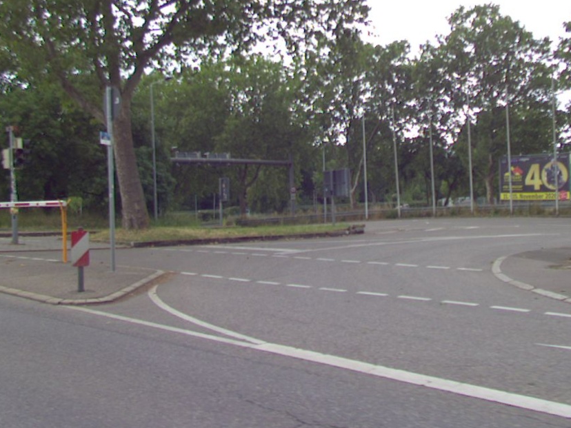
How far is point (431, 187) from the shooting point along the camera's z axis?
4969 centimetres

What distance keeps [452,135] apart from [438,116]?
184cm

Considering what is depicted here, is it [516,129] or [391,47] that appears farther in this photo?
[391,47]

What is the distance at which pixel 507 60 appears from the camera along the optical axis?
146 feet

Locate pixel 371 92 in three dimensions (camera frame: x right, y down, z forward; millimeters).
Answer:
(6487, -8881, 50883)

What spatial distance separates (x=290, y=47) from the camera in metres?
24.9

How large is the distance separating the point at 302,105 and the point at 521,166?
18.9m

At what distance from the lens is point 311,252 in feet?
55.6

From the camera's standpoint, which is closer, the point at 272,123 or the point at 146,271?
the point at 146,271

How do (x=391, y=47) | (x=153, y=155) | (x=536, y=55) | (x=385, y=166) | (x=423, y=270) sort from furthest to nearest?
(x=385, y=166)
(x=391, y=47)
(x=536, y=55)
(x=153, y=155)
(x=423, y=270)

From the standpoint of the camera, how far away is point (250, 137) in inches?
2447

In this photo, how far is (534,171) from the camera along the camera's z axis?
4263 centimetres

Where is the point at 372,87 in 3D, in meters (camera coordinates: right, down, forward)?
(6.60, -9.27, 51.33)

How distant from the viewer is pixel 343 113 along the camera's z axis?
5212 cm

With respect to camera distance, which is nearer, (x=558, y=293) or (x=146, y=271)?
(x=558, y=293)

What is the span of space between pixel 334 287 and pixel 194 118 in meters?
49.1

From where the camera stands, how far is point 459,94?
4529cm

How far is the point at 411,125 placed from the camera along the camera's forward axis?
54.7m

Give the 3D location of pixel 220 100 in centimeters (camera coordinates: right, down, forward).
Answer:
(-562, -959, 5990)

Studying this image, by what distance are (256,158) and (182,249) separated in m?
38.7

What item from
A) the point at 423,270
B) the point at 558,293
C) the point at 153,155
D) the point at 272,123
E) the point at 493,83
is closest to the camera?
the point at 558,293

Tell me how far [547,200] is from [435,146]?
9666 millimetres

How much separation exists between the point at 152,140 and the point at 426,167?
19.9 metres
